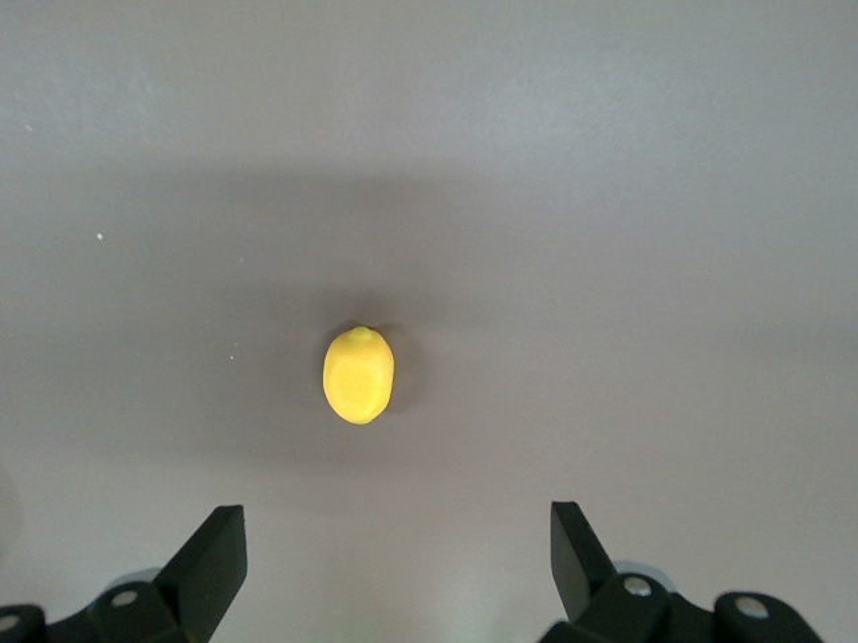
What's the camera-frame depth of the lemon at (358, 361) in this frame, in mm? Approximately 443 mm
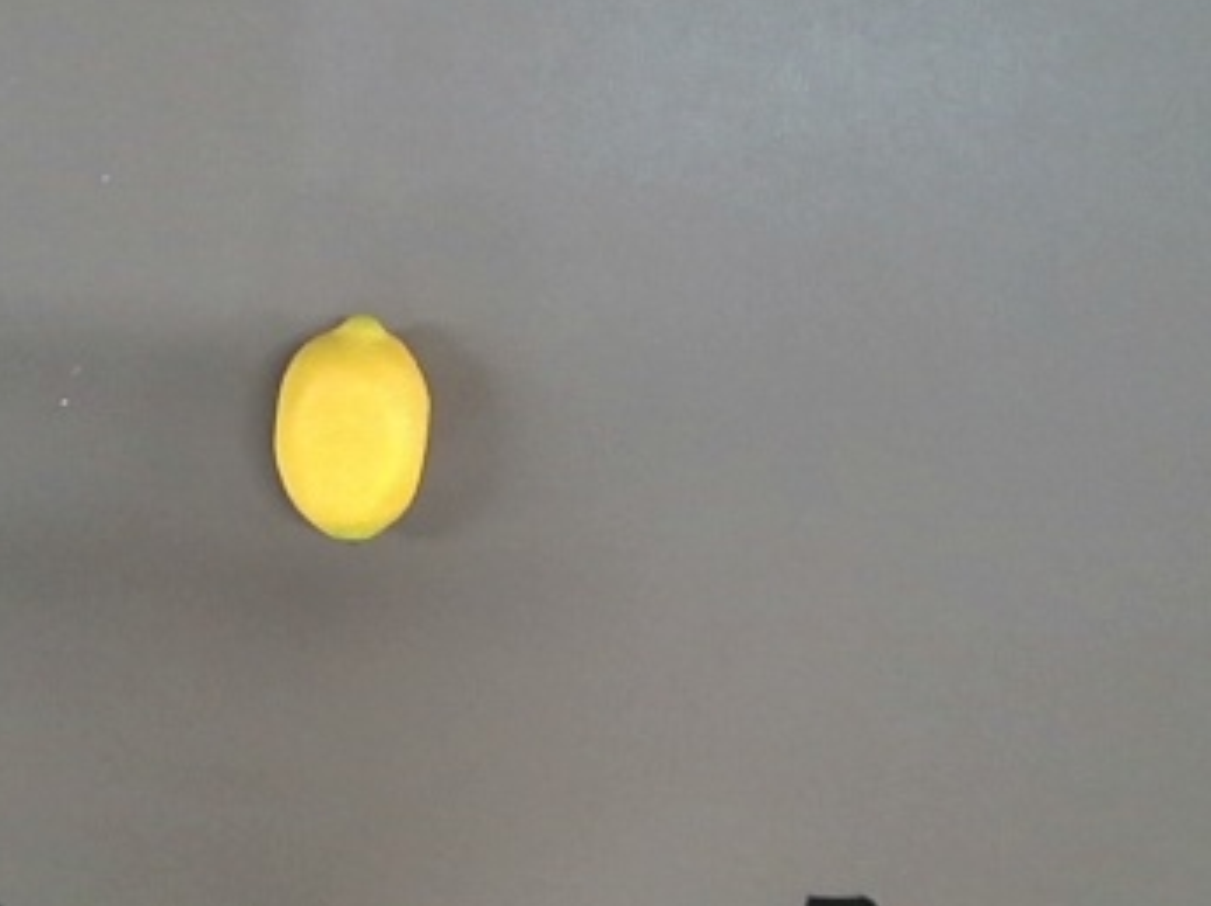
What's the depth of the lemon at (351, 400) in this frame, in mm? Approximately 531 mm
